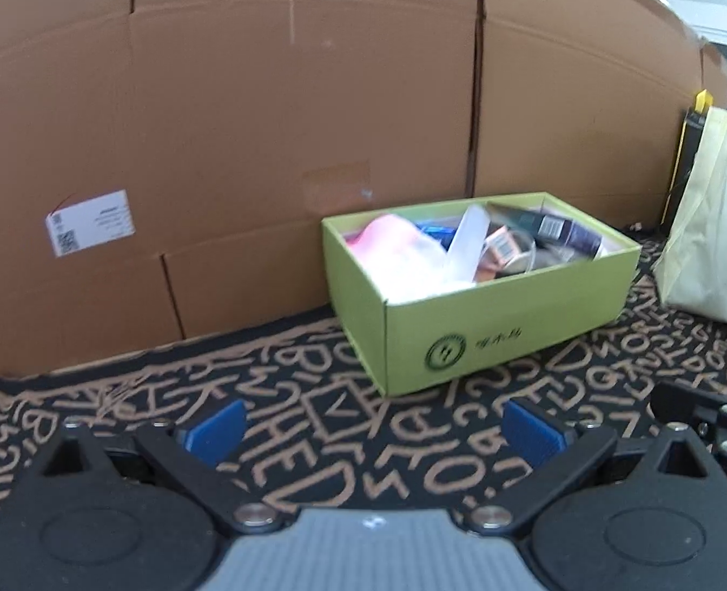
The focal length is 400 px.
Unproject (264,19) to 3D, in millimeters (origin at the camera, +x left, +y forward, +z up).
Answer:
(86, 277, 235)

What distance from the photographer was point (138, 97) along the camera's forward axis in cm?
26.4

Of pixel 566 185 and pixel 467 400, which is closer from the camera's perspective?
pixel 467 400

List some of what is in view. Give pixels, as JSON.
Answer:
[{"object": "clear tube", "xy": [467, 244]}]

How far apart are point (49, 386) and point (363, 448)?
1.035 feet

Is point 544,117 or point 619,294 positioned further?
point 544,117

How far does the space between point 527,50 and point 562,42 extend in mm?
70

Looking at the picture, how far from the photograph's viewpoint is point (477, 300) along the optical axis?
0.933 feet

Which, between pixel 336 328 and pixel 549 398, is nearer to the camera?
pixel 549 398

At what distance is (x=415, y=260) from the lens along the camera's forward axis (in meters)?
0.346

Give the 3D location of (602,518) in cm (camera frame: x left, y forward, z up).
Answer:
(-3.7, 4.7, -3.4)

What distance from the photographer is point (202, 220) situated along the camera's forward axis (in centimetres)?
34.0

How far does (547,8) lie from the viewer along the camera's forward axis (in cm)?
36.7

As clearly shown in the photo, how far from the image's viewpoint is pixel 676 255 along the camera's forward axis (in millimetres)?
406

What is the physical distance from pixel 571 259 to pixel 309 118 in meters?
0.264

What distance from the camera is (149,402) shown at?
0.296 meters

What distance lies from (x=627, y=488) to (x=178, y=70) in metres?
0.366

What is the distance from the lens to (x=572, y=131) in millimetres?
470
